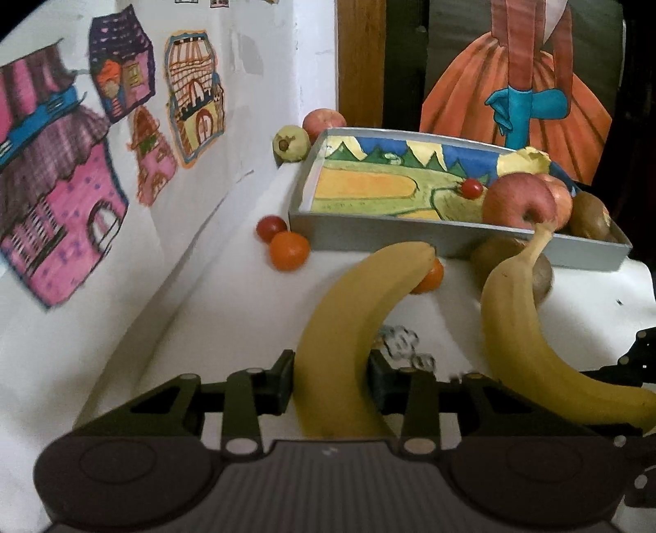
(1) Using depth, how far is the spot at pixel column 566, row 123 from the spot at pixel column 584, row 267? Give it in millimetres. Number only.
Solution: 654
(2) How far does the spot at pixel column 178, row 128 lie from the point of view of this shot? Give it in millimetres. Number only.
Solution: 170
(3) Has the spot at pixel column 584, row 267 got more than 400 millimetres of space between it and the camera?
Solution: Nope.
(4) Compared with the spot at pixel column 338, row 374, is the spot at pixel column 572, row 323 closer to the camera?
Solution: Nope.
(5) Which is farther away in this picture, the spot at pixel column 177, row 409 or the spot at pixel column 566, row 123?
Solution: spot at pixel column 566, row 123
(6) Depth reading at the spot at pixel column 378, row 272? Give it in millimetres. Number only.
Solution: 159
